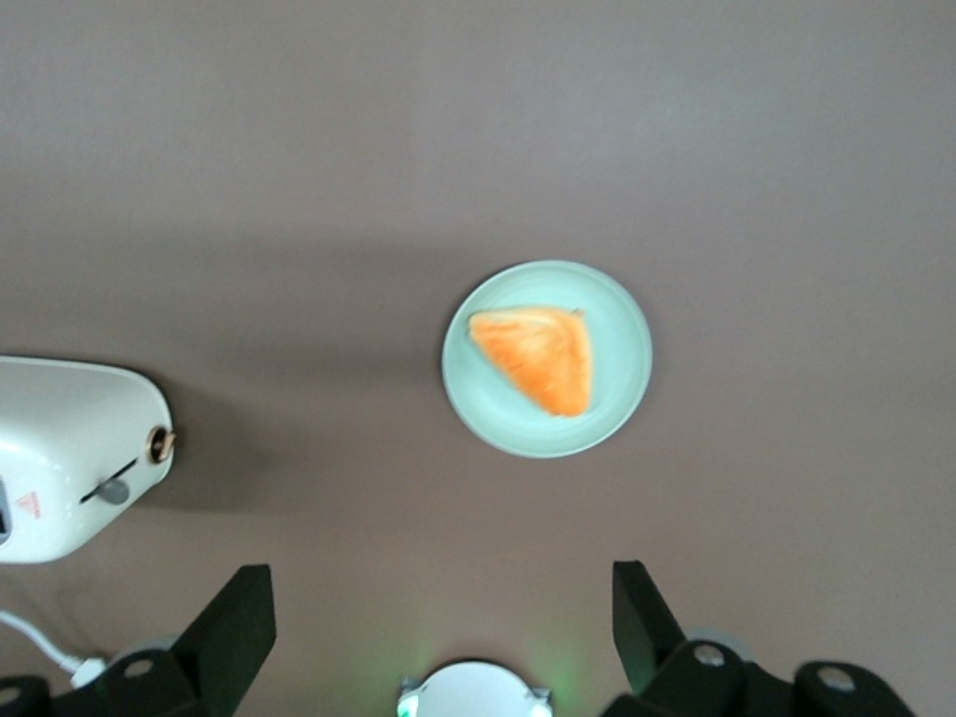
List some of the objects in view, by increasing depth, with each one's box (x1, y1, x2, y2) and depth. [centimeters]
1. white toaster: [0, 357, 175, 563], 47.9 cm
2. toasted bread slice: [469, 306, 593, 417], 54.9 cm
3. light green plate: [442, 260, 653, 459], 59.0 cm

